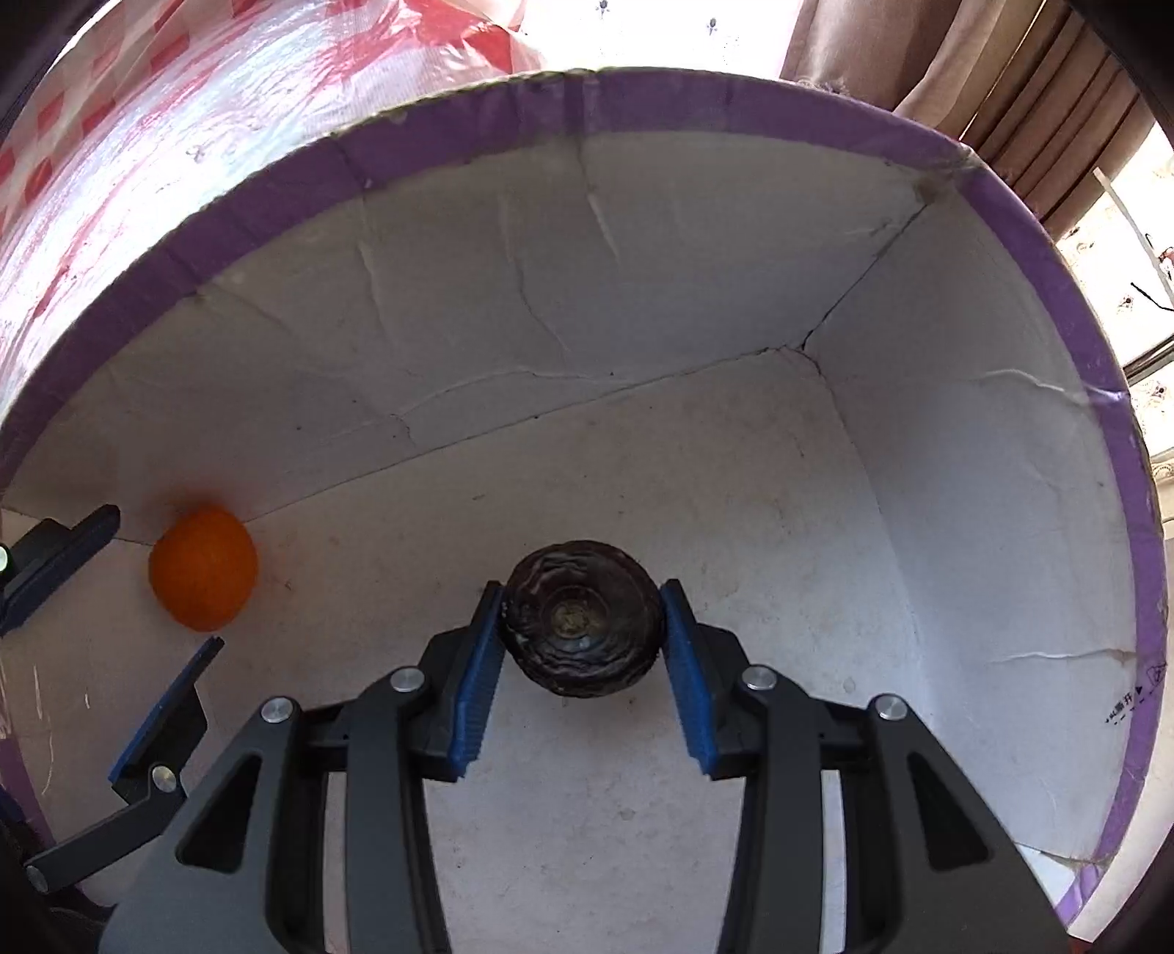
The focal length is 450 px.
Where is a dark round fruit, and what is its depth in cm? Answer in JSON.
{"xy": [580, 607], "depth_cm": 10.3}
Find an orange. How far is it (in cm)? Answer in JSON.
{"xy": [205, 561], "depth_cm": 10.3}
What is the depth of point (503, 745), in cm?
13.0
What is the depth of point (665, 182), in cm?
7.6
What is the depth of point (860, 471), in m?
0.156
